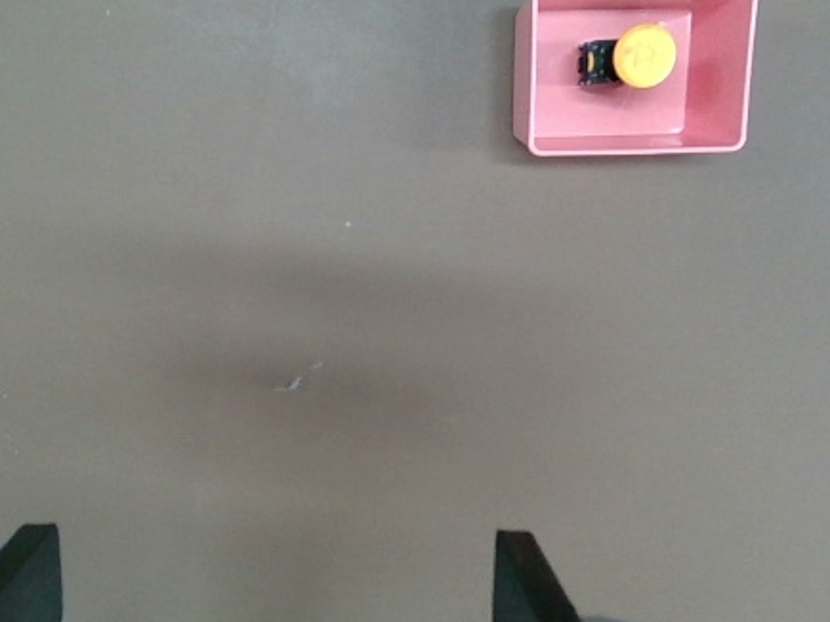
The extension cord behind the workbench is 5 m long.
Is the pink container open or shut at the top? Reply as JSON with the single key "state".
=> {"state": "open"}
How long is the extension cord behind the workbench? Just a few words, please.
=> 5 m
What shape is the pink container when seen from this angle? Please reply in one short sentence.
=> The pink container looks rectangular.
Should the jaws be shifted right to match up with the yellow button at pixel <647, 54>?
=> Yes
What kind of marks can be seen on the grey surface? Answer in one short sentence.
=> The grey surface has a few small pale specks and scuffs on it.
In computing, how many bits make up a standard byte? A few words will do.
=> Eight bits
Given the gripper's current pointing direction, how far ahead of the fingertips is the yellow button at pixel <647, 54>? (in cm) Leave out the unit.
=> 30.9
